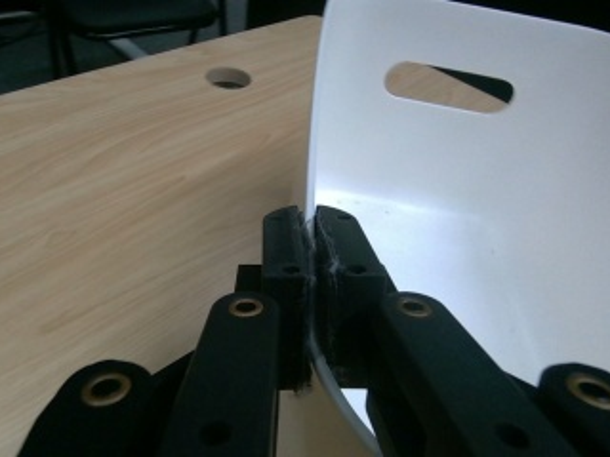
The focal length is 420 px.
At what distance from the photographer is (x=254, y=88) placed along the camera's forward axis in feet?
1.444

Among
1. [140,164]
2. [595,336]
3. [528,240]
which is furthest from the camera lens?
[140,164]

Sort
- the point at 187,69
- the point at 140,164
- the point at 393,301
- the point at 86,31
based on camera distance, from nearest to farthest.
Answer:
the point at 393,301 < the point at 140,164 < the point at 187,69 < the point at 86,31

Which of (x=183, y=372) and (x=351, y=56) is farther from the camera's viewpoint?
(x=351, y=56)

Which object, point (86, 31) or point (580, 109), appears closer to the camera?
point (580, 109)

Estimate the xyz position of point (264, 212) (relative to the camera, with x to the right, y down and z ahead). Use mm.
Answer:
(-32, -12, 311)

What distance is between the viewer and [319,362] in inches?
3.16

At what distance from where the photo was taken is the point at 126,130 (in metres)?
0.350

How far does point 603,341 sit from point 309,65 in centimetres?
40.3

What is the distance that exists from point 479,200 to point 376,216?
0.073 metres

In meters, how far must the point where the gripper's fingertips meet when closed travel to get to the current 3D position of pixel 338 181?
0.195

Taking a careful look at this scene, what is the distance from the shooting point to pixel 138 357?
8.48 inches

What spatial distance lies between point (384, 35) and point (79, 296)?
0.236m

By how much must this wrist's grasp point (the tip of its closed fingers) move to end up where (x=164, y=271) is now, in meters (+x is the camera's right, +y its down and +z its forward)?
(-0.088, 0.020, 0.143)

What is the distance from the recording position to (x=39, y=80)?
1.450m

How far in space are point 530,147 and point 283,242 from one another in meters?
0.235

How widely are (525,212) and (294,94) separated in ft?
0.863

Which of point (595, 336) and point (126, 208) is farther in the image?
point (126, 208)

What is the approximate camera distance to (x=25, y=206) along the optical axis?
270 millimetres

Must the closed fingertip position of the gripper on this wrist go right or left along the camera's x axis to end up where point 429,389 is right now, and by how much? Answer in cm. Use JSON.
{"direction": "right", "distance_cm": 1.8}

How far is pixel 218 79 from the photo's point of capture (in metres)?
0.459

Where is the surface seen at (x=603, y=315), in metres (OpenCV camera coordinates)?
(0.153, 0.045, 0.227)

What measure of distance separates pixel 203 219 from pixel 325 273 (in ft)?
0.738

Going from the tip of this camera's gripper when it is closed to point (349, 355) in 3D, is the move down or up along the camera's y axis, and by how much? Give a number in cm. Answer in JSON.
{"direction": "down", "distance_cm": 1.7}

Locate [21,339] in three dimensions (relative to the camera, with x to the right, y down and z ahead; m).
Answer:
(-0.152, 0.060, 0.208)

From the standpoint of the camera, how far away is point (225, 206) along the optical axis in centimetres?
30.8

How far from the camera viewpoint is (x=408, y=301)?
7.6 cm
